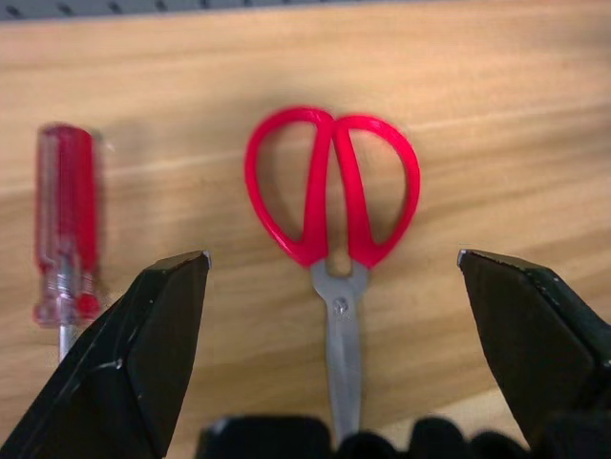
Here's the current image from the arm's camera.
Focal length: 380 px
Looking at this photo, what's the depth of the spot at pixel (520,300)?
A) 36 mm
B) 168 mm
C) 77 mm
Answer: C
How far is the spot at pixel (576,411) from me, looking through this camera?
A) 300 mm
B) 138 mm
C) 651 mm
D) 64 mm
Answer: D
If I drew a straight line from the spot at pixel (576,411) to the spot at pixel (135,298), how long would it be?
A) 81 mm
B) 320 mm
C) 161 mm
D) 41 mm
Answer: A
Give me the direct distance from the spot at pixel (373,64) to the spot at pixel (47,163).
A) 392 mm
B) 180 mm
C) 122 mm
D) 265 mm
Answer: B
Which is further into the scene, the spot at pixel (503,269) or the spot at pixel (373,64)?
A) the spot at pixel (503,269)
B) the spot at pixel (373,64)
Answer: B
